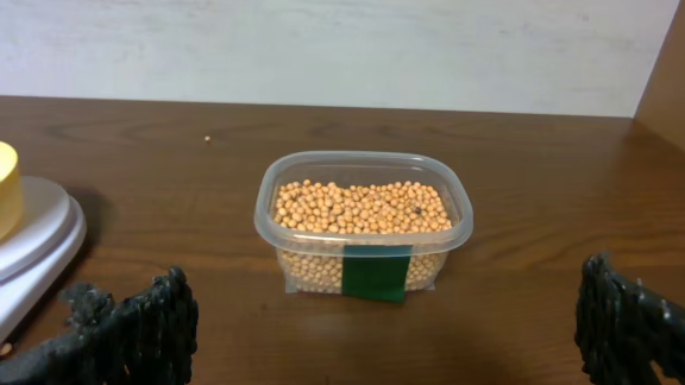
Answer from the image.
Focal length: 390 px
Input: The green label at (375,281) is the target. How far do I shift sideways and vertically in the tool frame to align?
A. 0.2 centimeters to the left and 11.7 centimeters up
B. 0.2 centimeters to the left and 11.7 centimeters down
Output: B
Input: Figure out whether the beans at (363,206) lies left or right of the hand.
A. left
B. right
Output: A
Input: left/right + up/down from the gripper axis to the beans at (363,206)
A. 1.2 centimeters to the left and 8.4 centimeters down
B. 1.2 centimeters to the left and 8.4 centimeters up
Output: A
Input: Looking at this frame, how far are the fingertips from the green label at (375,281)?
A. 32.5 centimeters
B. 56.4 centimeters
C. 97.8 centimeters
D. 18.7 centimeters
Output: D
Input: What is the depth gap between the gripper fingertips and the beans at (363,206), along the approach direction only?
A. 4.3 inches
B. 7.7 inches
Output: B
